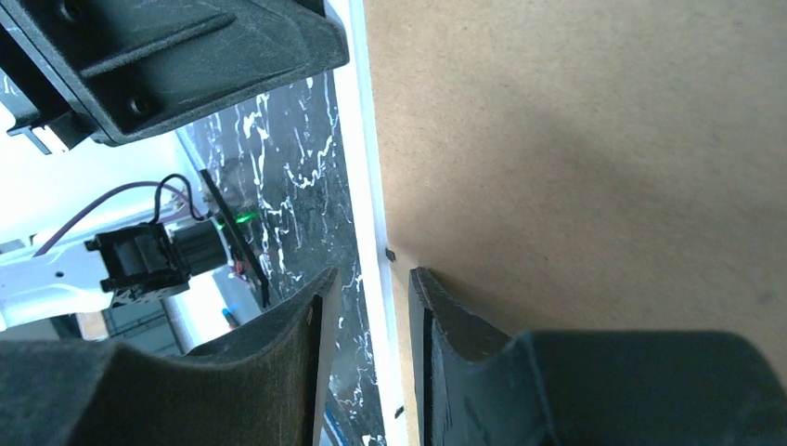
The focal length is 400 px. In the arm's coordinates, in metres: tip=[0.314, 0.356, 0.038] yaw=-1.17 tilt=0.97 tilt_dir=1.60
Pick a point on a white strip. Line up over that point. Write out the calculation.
White strip: pixel (351, 76)
Spot straight below the gripper: (408, 258)
Offset right in the picture: about -0.026 m
Offset up in the picture: about 0.063 m
Picture right, in the arm's axes = (cos(yaw), sin(yaw)) = (cos(-1.17), sin(-1.17)) = (0.390, -0.921)
Picture up, in the arm's axes = (-sin(yaw), cos(yaw)) = (0.921, 0.390)
Move = offset right * picture right + offset up * picture up = -0.026 * (0.390, -0.921) + 0.063 * (0.921, 0.390) = (0.048, 0.049) m
Target = tip + move = (0.314, 0.356) + (0.048, 0.049) = (0.362, 0.405) m
Length of the move = sqrt(0.048^2 + 0.049^2) = 0.069 m
Already lined up (within 0.02 m)? 0.069 >= 0.02, so no
